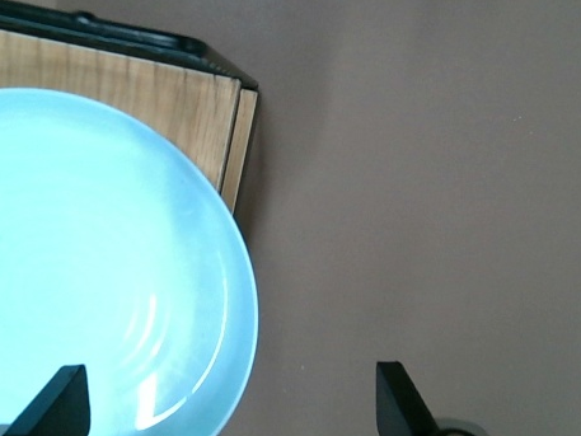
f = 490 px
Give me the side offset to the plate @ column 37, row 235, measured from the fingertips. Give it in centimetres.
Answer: From here, 8.7 cm left.
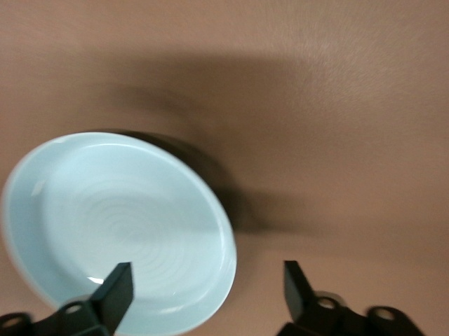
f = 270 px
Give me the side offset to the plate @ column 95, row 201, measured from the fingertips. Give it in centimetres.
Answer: From here, 9.3 cm left.
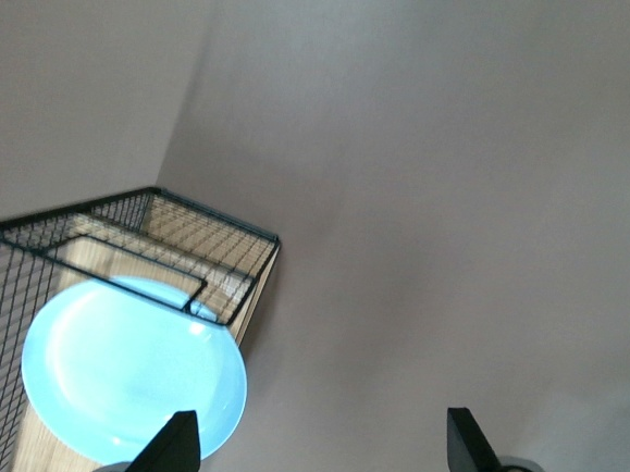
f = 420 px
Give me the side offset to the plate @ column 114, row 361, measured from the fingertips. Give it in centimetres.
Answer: From here, 18.9 cm left.
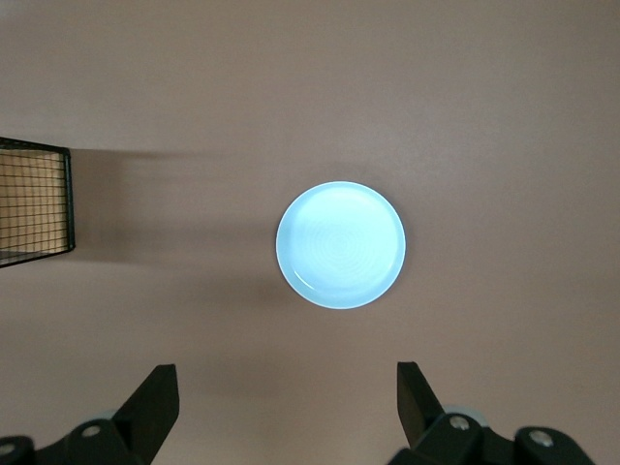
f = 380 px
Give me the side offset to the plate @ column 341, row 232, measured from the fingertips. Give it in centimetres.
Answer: From here, 5.7 cm right.
